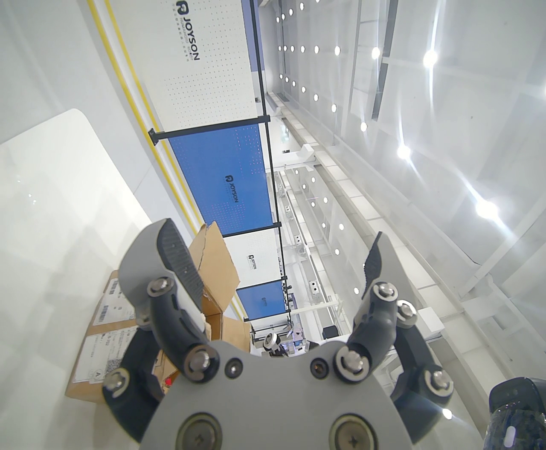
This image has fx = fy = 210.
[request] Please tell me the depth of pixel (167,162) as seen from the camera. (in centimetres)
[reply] It's 217.7 cm away.
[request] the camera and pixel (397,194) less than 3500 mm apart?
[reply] No
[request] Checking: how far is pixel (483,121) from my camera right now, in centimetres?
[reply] Looks like 502.2 cm.
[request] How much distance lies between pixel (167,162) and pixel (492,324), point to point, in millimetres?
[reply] 9983 mm or so.
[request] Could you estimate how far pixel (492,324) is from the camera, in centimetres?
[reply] Estimated at 610.2 cm.
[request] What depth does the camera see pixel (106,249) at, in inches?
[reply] Roughly 16.9 in.
